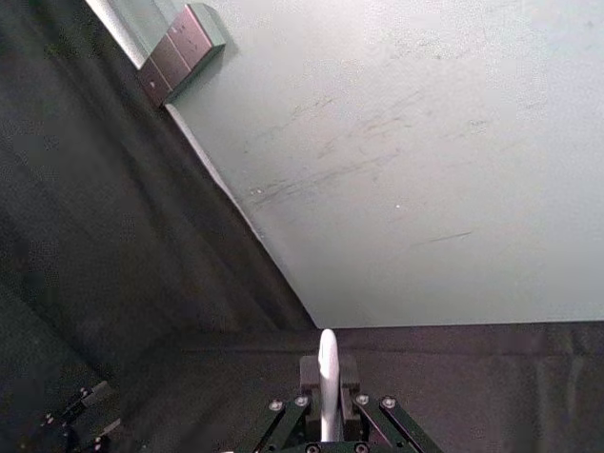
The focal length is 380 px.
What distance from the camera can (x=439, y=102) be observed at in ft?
1.948

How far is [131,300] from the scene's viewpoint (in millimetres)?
914

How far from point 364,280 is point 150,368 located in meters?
0.512

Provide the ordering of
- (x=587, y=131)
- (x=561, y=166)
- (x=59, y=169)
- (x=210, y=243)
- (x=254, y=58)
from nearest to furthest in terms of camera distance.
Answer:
1. (x=587, y=131)
2. (x=561, y=166)
3. (x=254, y=58)
4. (x=59, y=169)
5. (x=210, y=243)

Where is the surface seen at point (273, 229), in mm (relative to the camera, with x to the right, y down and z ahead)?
(-72, 9, 971)

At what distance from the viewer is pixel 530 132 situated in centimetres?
55.0

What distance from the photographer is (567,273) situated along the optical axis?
24.81 inches

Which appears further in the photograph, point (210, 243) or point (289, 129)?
point (210, 243)

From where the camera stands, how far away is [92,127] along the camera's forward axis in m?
0.860

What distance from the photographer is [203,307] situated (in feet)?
3.246

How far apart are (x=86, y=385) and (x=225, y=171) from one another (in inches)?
23.28

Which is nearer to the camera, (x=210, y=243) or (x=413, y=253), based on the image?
(x=413, y=253)

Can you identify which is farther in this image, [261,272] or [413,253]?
[261,272]

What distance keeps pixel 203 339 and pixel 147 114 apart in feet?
1.788

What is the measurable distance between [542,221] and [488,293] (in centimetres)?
19.0

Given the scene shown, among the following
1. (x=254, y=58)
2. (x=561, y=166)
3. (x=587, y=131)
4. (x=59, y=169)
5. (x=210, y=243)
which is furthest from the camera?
(x=210, y=243)

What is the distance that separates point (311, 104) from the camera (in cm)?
71.6

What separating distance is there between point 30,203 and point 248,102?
518 mm

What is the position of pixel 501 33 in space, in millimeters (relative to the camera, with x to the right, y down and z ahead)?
(272, -263, 506)

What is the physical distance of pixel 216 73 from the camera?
0.796 m

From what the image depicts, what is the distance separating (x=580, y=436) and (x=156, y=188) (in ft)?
2.947

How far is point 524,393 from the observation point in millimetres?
302

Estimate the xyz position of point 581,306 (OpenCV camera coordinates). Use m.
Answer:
(0.487, 0.141, 0.647)
